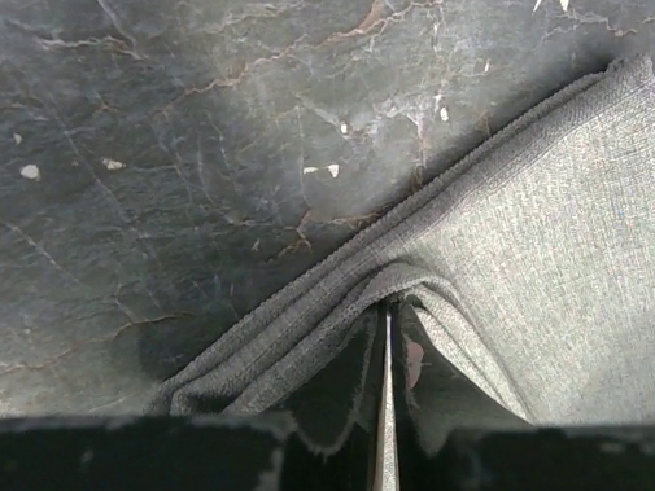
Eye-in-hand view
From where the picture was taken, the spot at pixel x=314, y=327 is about 147 mm away.
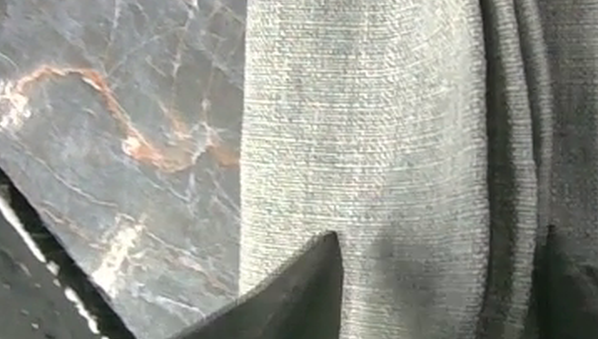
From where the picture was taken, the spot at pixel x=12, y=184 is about 256 mm away.
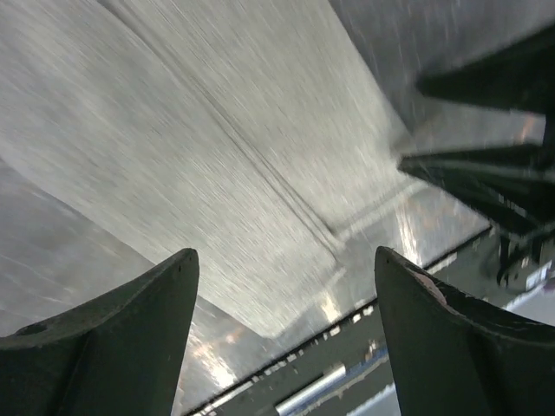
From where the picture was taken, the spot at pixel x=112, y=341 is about 78 mm away.
